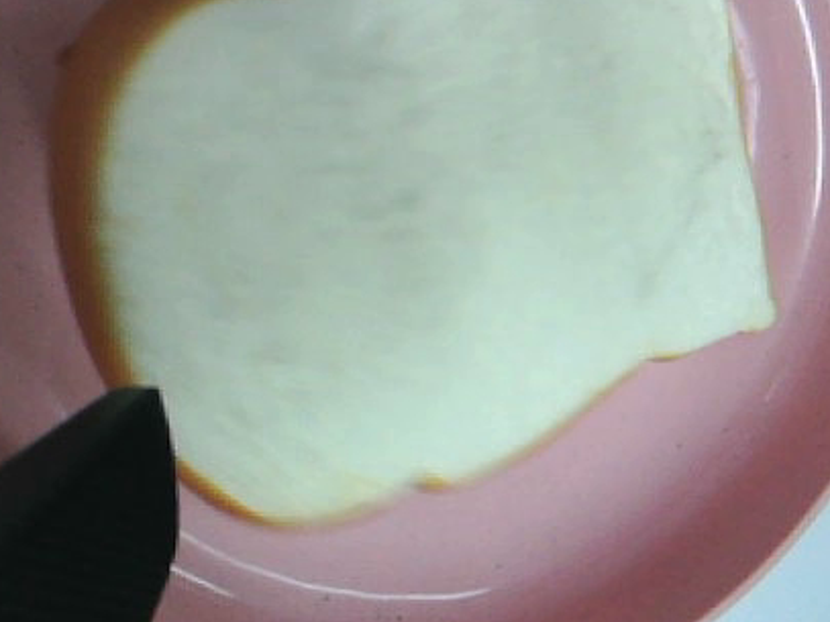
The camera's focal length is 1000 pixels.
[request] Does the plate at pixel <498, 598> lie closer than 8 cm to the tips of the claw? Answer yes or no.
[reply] no
